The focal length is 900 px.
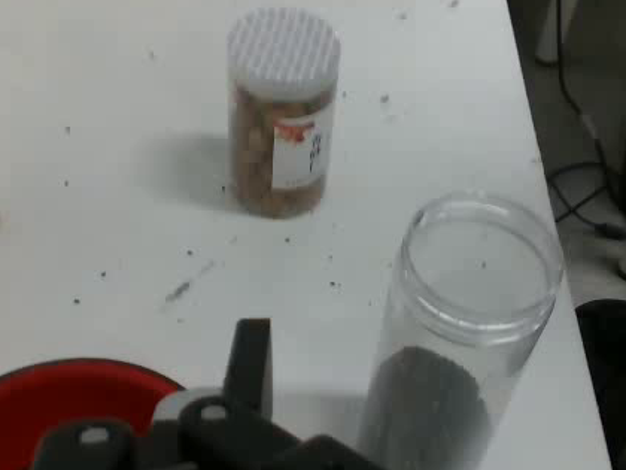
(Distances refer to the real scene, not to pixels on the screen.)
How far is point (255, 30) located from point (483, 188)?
0.195 meters

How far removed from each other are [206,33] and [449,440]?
412mm

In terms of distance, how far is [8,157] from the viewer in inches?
23.61

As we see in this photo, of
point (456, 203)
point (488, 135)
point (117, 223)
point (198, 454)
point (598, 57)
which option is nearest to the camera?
point (198, 454)

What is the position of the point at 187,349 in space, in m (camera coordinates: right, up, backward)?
(-0.072, -0.066, -0.516)

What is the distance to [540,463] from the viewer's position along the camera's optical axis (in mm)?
483

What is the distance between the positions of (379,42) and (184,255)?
0.827 ft

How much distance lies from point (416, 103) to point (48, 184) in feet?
0.866

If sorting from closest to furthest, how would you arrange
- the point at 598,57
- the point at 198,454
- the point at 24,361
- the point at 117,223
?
the point at 198,454 < the point at 24,361 < the point at 117,223 < the point at 598,57

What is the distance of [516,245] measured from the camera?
0.349m

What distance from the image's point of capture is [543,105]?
4.838 ft

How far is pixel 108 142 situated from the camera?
61.4 cm

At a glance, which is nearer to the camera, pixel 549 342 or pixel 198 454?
pixel 198 454

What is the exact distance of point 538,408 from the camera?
504mm

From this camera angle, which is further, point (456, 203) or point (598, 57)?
point (598, 57)

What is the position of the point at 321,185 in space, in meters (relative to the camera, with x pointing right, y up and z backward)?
(0.005, 0.032, -0.577)

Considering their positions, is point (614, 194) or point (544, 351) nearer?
point (544, 351)

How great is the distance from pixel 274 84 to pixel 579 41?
3.960 feet

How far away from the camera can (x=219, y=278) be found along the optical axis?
549mm

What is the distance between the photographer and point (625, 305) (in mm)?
1042

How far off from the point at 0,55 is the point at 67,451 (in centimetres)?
59.1

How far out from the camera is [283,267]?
557mm

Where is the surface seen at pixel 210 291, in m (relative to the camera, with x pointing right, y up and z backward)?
(-0.061, -0.034, -0.542)
